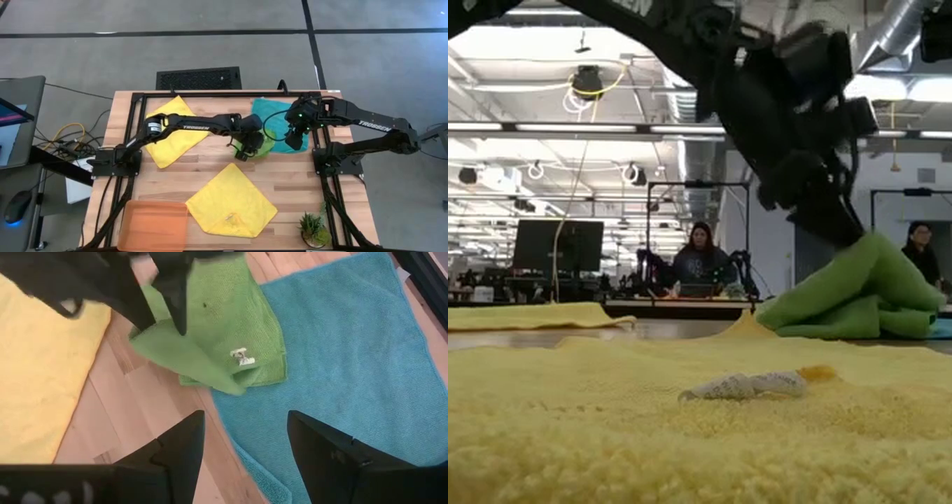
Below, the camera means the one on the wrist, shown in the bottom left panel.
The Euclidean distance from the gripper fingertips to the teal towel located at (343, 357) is 0.240 m.
